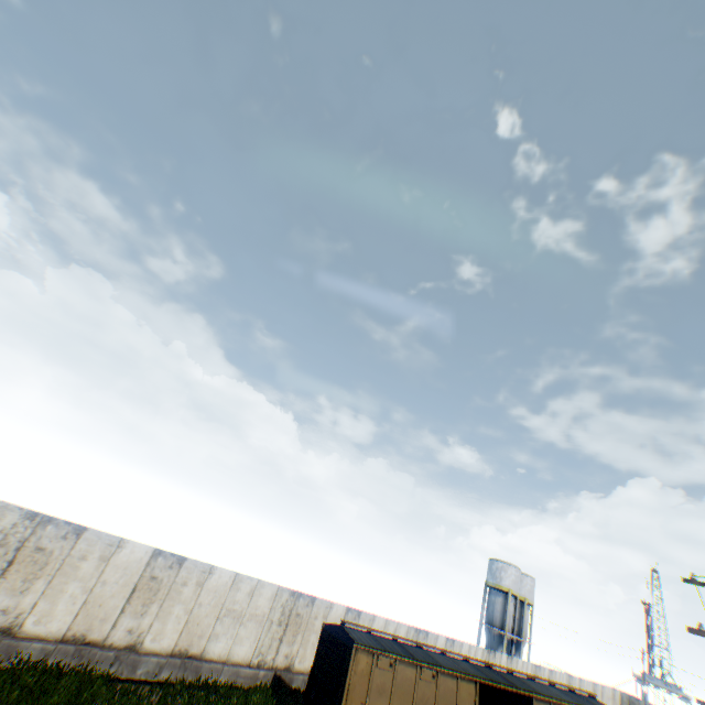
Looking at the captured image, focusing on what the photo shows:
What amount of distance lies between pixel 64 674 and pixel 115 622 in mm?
1555

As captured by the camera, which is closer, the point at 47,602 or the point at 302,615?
the point at 47,602

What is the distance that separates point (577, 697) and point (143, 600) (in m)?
17.8

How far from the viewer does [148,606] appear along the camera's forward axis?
1236cm

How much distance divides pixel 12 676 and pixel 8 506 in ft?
14.5

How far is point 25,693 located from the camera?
29.7 ft

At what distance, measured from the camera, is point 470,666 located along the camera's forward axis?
44.8 feet

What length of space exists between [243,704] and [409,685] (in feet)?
21.2

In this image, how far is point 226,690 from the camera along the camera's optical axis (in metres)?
13.4

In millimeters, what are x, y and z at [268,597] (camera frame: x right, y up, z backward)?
(-3719, -10815, -15555)

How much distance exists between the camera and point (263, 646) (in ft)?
49.7

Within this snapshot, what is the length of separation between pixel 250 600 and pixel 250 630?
116 cm

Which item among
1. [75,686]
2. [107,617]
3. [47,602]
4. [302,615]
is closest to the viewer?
[75,686]

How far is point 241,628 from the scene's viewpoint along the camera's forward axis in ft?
47.8

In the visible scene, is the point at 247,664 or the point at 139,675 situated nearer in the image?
the point at 139,675

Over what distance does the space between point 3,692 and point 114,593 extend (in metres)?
3.25

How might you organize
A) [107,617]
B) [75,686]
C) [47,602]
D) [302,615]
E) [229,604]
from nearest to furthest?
[75,686], [47,602], [107,617], [229,604], [302,615]

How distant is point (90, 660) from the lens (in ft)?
36.4

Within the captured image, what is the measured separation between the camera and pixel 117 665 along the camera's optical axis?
37.8 feet

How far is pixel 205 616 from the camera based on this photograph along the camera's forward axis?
13.6 m

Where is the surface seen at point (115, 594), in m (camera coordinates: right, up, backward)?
(-7.91, -8.05, -11.74)

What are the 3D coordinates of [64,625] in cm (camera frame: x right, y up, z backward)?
(-880, -833, -1077)
